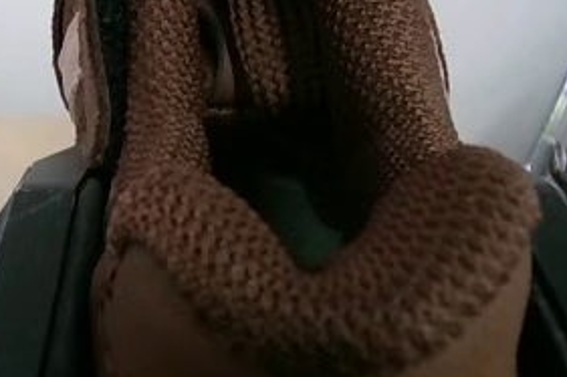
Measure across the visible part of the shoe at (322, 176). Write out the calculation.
Physical size ≈ 3.4 cm
Endpoints: (112, 183), (523, 171)
Size in pixels = √((523 - 112)² + (183 - 171)²) = 411 px
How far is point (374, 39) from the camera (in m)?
0.08
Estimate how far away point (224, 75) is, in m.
0.09
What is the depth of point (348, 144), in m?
0.08
